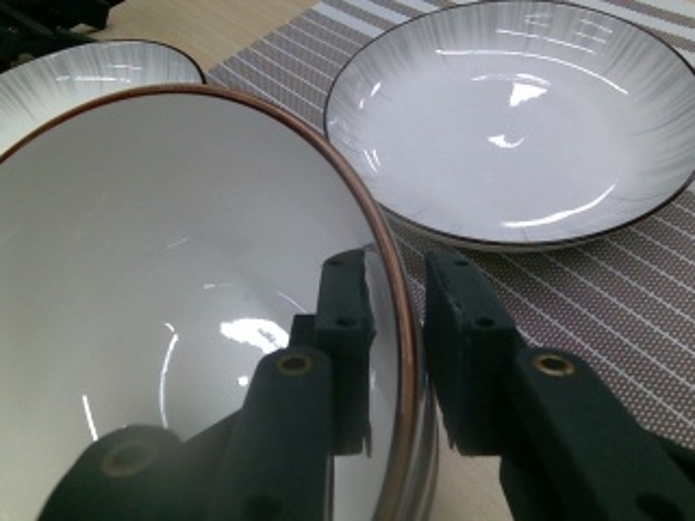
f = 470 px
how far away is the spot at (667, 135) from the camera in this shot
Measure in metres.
0.220 metres
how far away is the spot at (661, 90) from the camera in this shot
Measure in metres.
0.232 metres
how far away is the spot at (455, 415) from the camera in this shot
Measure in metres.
0.079 metres
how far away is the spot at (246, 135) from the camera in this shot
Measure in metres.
0.144 metres
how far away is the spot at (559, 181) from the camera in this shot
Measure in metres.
0.230 metres
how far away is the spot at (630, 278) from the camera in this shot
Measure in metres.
0.202 metres
